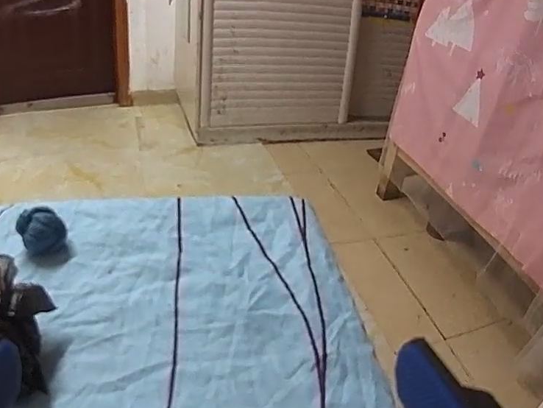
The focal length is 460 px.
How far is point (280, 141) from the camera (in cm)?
218.7
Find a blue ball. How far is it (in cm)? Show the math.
Pixel: (40, 229)
Edges: (31, 208), (53, 253)
Size in the image = √((53 - 31)² + (253 - 208)²) = 50 px
Physical size ≈ 3.6 cm
Depth = focal length · physical size / size in the image = 460 · 3.6 / 50 = 33.1 cm
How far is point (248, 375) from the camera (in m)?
0.237
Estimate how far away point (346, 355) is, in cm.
24.7
